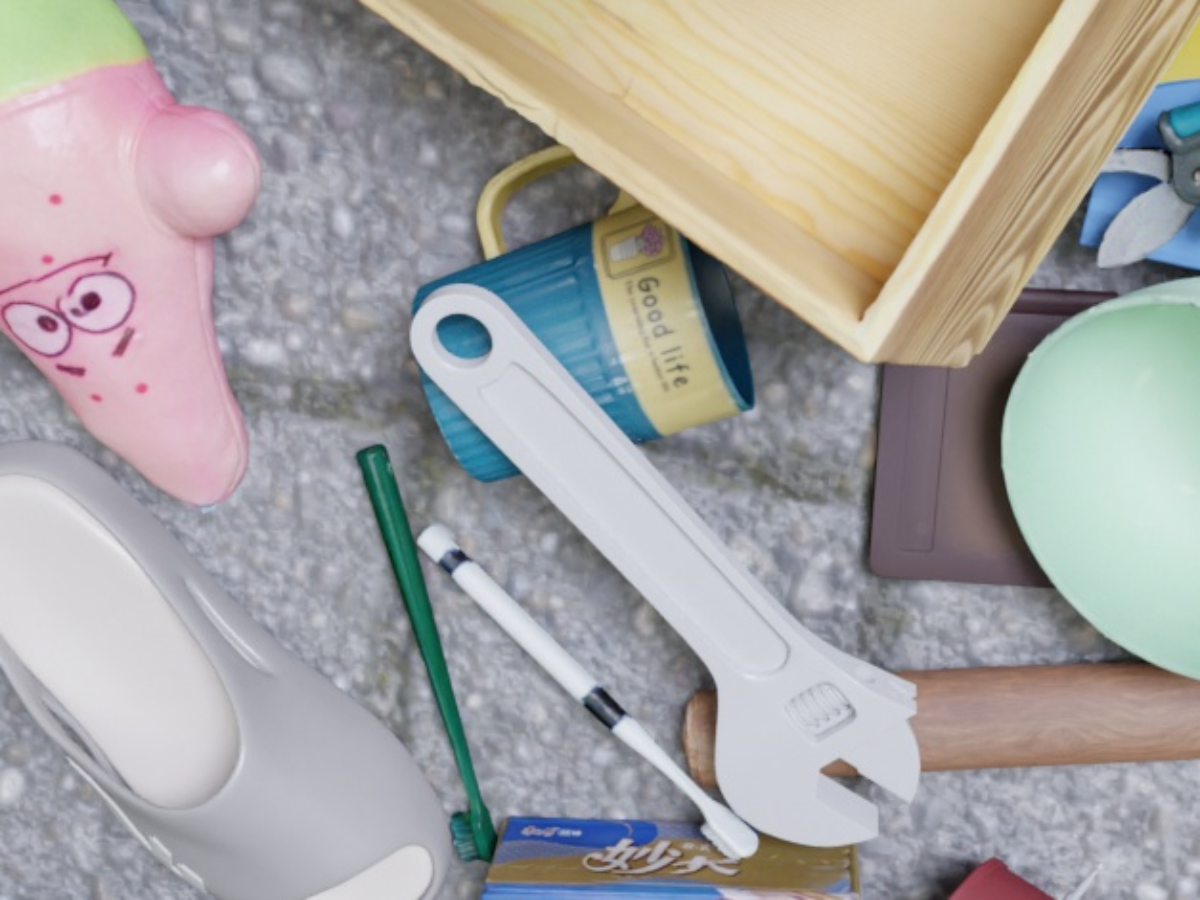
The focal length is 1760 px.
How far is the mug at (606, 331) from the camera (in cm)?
64.8
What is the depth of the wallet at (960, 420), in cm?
67.8
